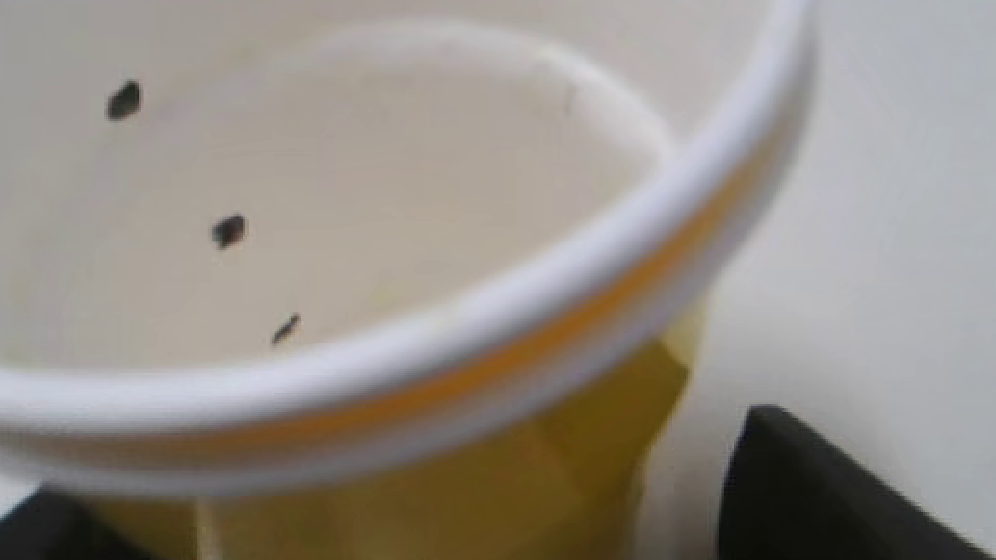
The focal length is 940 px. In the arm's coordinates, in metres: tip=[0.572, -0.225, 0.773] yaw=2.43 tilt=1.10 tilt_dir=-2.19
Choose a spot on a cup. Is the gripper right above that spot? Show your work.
Cup: at (131, 203)
Where the gripper would land: (454, 508)
Offset right in the image ≈ -0.025 m
Offset up in the image ≈ 0.012 m
Image right, in the arm's axes = (cos(yaw), sin(yaw)) = (cos(2.43), sin(2.43)) = (-0.757, 0.653)
Image up, in the arm's axes = (-sin(yaw), cos(yaw)) = (-0.653, -0.757)
Move = offset right * image right + offset up * image up = -0.025 * (-0.757, 0.653) + 0.012 * (-0.653, -0.757) = (0.011, -0.025) m
Goal = tip + move = (0.572, -0.225) + (0.011, -0.025) = (0.583, -0.250) m
Length of the move = sqrt(0.011^2 + (-0.025)^2) = 0.027 m
Lined up (within 0.02 m)? 0.027 >= 0.02, so no
